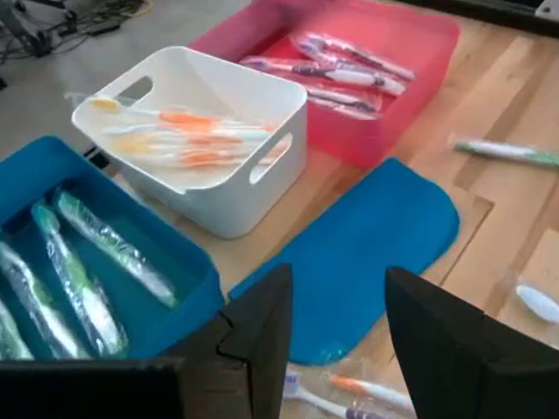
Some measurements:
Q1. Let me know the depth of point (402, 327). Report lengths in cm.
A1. 8.9 centimetres

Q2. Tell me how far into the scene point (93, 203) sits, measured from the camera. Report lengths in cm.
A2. 39.3 centimetres

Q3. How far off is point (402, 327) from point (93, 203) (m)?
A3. 0.374 metres

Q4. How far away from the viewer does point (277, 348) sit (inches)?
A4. 3.2 inches

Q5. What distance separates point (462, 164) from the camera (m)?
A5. 0.357 metres

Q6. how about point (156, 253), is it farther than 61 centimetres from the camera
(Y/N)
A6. N

